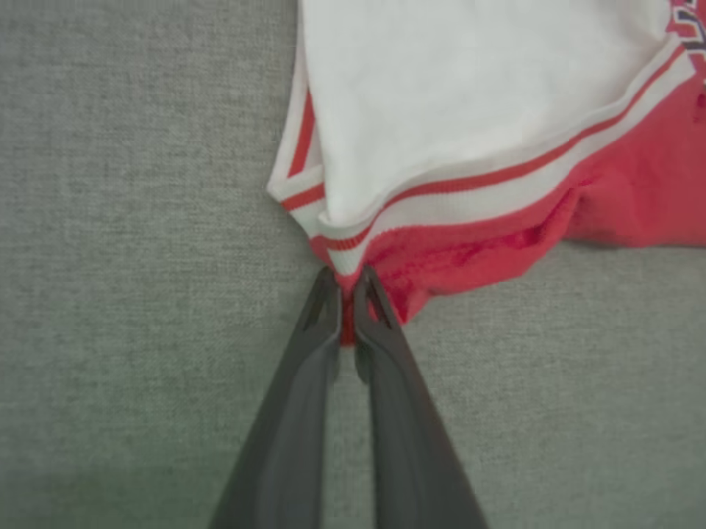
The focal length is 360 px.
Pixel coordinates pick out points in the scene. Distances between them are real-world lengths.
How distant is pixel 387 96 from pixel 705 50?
0.508ft

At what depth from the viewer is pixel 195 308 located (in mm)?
95

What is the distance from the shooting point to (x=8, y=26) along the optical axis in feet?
0.283

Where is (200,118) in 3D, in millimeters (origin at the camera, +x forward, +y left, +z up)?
(98, 43, 41)

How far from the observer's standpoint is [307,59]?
10.3 centimetres

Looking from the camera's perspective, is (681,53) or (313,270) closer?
(313,270)

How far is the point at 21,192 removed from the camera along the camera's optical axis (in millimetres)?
85

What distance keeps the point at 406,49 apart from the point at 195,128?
0.229ft

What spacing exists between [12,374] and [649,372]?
0.667 ft

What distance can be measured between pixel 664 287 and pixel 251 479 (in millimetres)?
160

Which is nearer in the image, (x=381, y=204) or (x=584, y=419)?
(x=381, y=204)

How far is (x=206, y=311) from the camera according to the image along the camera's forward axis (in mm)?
96

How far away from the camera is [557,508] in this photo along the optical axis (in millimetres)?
127

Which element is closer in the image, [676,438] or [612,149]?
[612,149]

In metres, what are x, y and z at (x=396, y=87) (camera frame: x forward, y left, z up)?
(0.109, -0.013, 0.055)

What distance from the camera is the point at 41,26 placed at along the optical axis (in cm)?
8.8

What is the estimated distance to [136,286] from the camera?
0.091 metres

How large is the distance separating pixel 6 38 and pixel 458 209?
13.5 cm

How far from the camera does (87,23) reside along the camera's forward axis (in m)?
0.092

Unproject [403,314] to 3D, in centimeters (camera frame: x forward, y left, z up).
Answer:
(10.6, -1.5, -1.4)

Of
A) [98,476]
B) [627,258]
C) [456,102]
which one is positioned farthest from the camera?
[627,258]

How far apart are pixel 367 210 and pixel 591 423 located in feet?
0.366

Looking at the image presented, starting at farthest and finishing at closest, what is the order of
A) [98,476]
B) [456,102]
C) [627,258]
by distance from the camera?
[627,258], [456,102], [98,476]
